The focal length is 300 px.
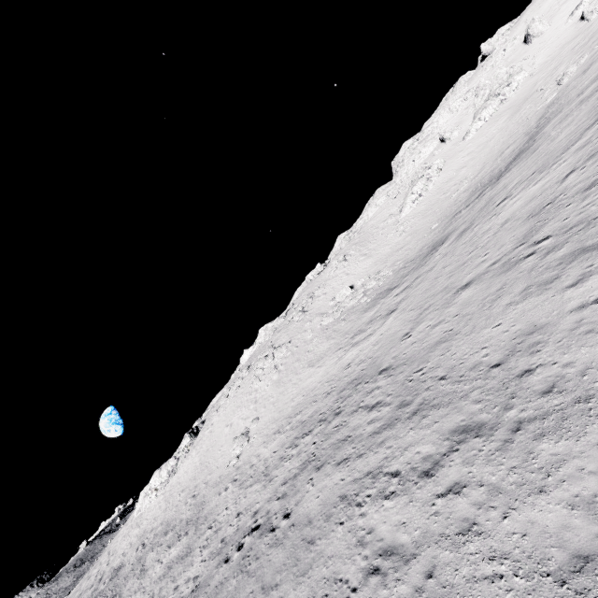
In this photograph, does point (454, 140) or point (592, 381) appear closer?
point (592, 381)

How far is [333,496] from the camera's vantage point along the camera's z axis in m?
11.9

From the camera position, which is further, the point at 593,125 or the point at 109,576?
the point at 109,576

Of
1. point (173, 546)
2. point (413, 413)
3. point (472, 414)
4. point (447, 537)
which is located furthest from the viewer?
point (173, 546)

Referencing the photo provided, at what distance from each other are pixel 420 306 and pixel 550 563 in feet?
51.8

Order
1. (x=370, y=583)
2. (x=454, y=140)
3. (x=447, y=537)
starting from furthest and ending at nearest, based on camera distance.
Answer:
1. (x=454, y=140)
2. (x=370, y=583)
3. (x=447, y=537)

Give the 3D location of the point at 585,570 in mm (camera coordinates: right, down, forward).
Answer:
(4752, 4504, 4961)

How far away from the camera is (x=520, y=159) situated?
27.3 meters

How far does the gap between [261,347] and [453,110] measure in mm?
59065

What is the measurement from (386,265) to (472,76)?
170 ft

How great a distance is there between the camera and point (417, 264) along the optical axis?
97.5 feet

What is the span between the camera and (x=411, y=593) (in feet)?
22.0

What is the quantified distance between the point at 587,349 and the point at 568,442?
295 centimetres

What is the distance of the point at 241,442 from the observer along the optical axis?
30531mm

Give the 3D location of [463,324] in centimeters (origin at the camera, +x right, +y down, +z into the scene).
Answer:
(769, 120, 1394)

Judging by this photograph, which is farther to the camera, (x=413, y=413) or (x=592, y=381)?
(x=413, y=413)

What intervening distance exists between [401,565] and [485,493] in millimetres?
2745

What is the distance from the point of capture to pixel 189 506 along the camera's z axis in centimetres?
2955

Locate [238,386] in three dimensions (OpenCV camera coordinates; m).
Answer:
(-9.31, 13.50, 46.19)

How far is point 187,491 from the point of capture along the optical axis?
33375 mm

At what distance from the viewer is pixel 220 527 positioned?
66.3 feet

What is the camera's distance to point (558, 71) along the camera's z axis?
37.2 meters

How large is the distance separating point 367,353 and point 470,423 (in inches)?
498
